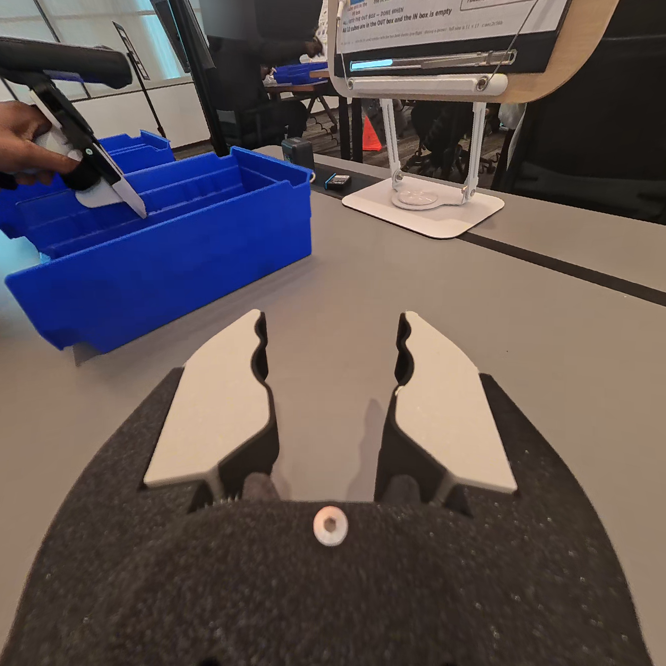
The white stand at column 425, row 205 and the surface at column 563, row 309: which one is nearer to the camera?
Answer: surface at column 563, row 309
The surface at column 461, row 94 closer than the surface at column 657, row 382? True or false?
Answer: false
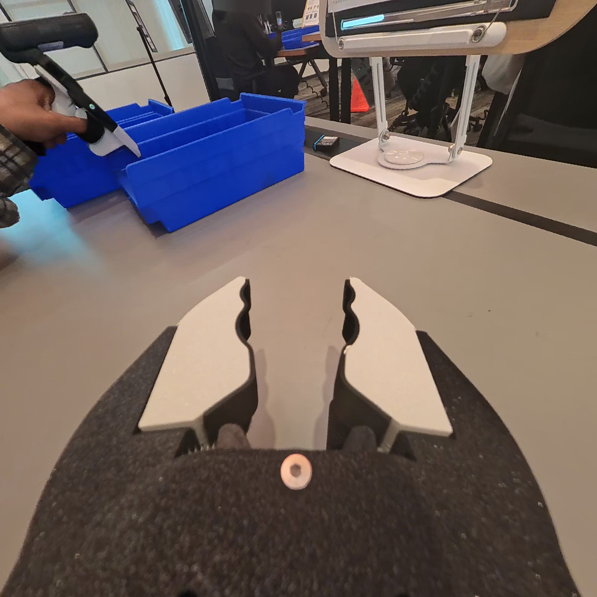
The grey table at column 323, row 242 and the white stand at column 410, row 168: which one is nearer to the camera?
Answer: grey table
The surface at column 218, row 43 closer than the surface at column 491, row 373? True or false?
Answer: false
